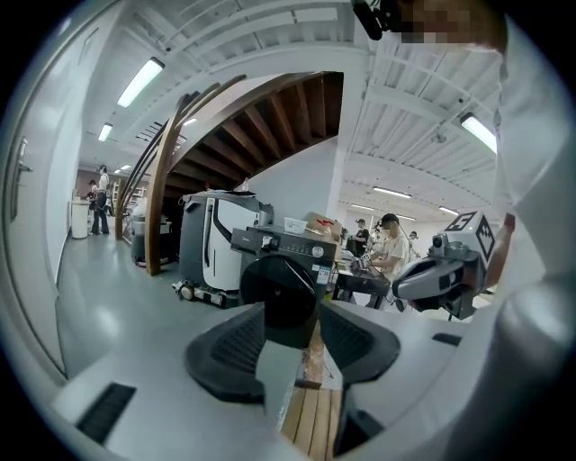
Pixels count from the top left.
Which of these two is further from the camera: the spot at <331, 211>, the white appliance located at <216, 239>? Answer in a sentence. From the camera's viewpoint, the farther of the spot at <331, 211> and the white appliance located at <216, 239> is the spot at <331, 211>.
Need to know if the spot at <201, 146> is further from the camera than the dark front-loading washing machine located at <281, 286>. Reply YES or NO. YES
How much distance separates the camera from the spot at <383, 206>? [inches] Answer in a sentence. Measured from the camera, the spot at <383, 206> is 179 in away.
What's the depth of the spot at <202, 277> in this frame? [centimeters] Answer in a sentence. The distance from the camera to the spot at <202, 277> is 106 cm.
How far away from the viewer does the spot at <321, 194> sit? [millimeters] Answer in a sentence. From the lens, the spot at <321, 194> is about 2191 mm away.
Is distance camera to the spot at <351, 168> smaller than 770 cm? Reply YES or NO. YES
